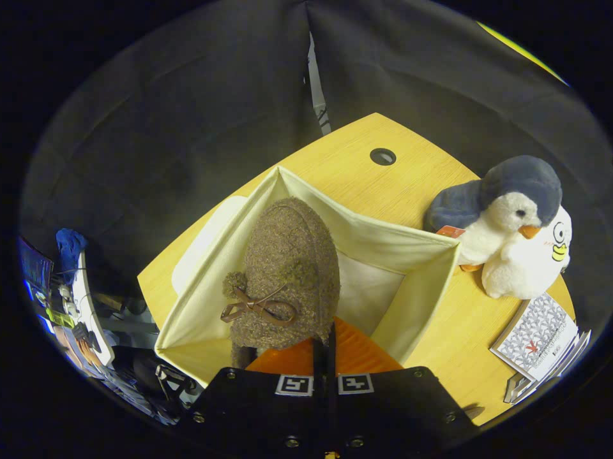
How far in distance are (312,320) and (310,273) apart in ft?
0.102

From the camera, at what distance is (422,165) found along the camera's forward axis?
373 millimetres

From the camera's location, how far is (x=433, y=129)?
1.334 feet

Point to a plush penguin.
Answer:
(510, 229)

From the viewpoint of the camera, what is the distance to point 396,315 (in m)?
0.204

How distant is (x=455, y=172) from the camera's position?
352mm

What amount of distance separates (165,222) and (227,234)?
2.527 ft

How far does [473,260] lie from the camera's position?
209 millimetres

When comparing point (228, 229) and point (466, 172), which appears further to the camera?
point (466, 172)

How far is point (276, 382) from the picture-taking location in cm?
5.9

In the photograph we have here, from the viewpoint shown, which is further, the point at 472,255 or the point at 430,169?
the point at 430,169

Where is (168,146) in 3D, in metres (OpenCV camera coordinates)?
(-0.448, -0.306, 0.515)

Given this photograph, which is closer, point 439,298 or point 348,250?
point 439,298

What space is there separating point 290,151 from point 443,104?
0.641m

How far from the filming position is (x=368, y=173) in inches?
15.21

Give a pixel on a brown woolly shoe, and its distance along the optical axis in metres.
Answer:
(287, 274), 0.118 metres

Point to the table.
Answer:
[357,172]

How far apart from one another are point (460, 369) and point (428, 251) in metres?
0.271

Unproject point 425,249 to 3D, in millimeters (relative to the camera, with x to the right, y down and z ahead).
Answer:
(107, 20, 166)

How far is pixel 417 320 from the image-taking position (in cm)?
14.0
